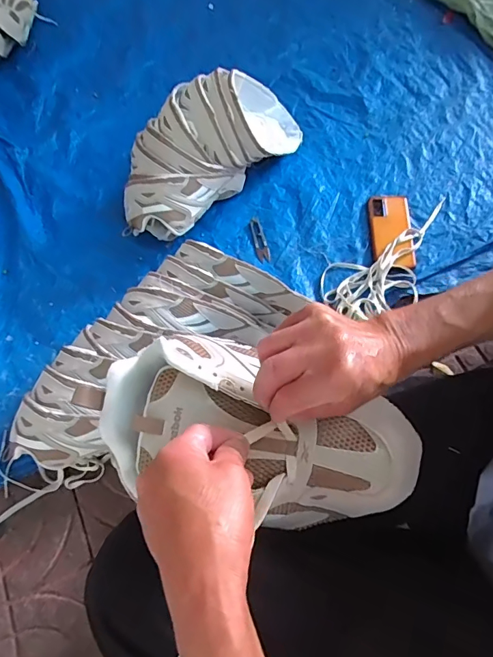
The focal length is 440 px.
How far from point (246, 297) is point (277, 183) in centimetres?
34.8

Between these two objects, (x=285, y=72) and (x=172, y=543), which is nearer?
(x=172, y=543)

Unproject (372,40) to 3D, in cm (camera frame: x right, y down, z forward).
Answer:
(30.4, -69.4, 105.6)

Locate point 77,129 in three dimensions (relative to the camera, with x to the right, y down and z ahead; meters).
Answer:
(-0.384, -0.452, 0.995)

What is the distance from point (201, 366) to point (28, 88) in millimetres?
1060

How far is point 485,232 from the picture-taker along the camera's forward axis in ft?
2.73

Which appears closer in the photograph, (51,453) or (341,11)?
(51,453)

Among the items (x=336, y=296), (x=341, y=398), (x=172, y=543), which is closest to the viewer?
(x=172, y=543)

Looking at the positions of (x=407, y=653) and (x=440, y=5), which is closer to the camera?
(x=407, y=653)

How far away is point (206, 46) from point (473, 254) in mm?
781

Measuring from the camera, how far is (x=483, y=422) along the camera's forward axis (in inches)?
16.05

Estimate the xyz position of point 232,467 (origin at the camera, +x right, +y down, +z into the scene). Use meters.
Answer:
(-0.008, 0.078, 0.244)

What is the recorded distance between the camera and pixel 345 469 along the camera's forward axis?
31.5cm

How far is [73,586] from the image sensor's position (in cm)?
63.5

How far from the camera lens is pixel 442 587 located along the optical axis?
0.33 metres

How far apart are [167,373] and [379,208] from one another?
0.66 metres

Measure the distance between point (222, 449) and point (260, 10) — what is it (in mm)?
1239

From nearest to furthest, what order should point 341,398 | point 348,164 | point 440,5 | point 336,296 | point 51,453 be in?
point 341,398
point 51,453
point 336,296
point 348,164
point 440,5

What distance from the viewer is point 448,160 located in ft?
2.99

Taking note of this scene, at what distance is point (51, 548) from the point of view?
0.66 metres

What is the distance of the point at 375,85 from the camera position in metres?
1.00

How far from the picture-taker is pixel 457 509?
376mm

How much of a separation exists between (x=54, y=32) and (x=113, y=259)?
2.332 feet
